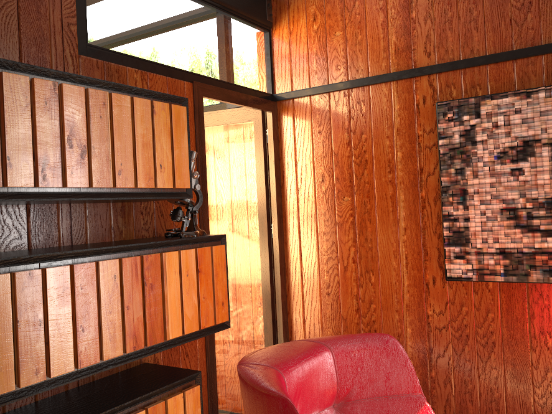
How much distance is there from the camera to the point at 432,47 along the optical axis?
2.76 m

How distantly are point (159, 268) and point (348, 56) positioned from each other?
5.53 ft

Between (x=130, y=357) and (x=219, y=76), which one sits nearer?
(x=130, y=357)

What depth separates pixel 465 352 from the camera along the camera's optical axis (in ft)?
8.88

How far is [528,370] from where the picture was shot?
2.56 metres

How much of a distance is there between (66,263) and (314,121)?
182 centimetres

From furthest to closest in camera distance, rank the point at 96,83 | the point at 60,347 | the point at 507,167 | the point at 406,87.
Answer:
1. the point at 406,87
2. the point at 507,167
3. the point at 96,83
4. the point at 60,347

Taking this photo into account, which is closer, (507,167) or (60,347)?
(60,347)

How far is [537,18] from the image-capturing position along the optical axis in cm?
250

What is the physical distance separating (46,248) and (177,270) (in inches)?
17.7

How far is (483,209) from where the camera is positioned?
8.46ft

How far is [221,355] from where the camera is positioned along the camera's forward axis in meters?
3.37

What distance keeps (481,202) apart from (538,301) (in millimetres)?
508

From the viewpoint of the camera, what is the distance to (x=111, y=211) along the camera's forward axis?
7.12 feet

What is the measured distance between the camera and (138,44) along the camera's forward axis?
236 cm

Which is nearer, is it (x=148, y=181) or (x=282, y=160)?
(x=148, y=181)

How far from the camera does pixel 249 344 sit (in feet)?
10.8

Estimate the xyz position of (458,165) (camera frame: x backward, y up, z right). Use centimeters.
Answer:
(-263, 20, 87)

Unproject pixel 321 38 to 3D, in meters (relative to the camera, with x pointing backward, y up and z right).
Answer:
(-3.08, 0.94, 0.25)

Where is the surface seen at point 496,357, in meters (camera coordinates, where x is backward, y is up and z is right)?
(-2.63, -0.71, 1.04)

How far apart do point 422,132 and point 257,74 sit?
38.8 inches

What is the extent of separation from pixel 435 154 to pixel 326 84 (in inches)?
28.8

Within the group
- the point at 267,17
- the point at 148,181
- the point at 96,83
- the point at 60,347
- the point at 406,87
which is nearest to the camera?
the point at 60,347
